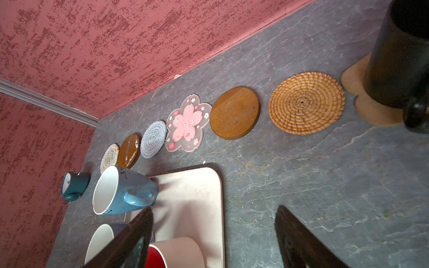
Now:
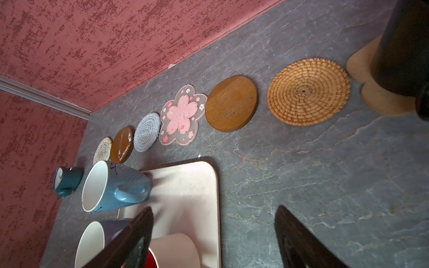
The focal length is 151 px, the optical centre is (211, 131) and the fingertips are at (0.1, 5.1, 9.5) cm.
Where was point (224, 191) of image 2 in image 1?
[227, 196]
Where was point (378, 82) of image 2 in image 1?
[370, 95]
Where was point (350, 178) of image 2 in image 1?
[346, 184]
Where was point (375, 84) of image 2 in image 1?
[368, 97]
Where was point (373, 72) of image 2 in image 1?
[365, 86]
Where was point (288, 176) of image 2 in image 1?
[288, 182]
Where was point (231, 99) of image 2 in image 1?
[234, 108]
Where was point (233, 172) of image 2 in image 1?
[236, 178]
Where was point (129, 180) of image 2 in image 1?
[137, 185]
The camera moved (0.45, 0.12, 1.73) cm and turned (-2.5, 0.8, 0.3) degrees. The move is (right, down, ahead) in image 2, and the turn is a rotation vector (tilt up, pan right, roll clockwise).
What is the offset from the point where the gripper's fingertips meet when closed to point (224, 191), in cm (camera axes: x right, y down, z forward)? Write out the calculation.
In image 1: (227, 196)
Lens distortion: small
With the camera's turn undone = (227, 196) rotated by (2.5, -0.8, -0.3) degrees = (225, 188)
Shift in y = 188 - 191 = -3 px, too small to triangulate
Depth by eye ≈ 25.2 cm
Right of the camera ≈ 2.1 cm
Down from the camera ≈ 9.4 cm
From the fingertips = (right, down, depth) - fingertips = (2.1, 9.4, 25.2) - (0.1, 5.1, 9.5) = (2.0, 4.3, 15.7) cm
If I closed now, would that point be between the fingertips? no
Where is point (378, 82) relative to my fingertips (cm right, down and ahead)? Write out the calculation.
In image 1: (370, 95)
Lens distortion: small
With the camera's turn undone = (370, 95) rotated by (2.5, -0.8, -0.3) degrees = (367, 88)
Shift in x = 367 - 378 = -11 px
Pixels from centre = 367 - 211 = 156 px
Depth = (focal length * move right - pixels from centre * move ahead) / shift = (151 * 0.45 - 156 * 1.73) / (-11) = (67.95 - 269.88) / (-11) = -201.93 / (-11) = 18.4 cm
Right of the camera ≈ 20.5 cm
Down from the camera ≈ -5.5 cm
From the fingertips = (right, down, depth) - fingertips = (20.5, -5.5, 18.4) - (0.1, 5.1, 9.5) = (20.4, -10.6, 8.9) cm
If I closed now, would that point be between the fingertips? no
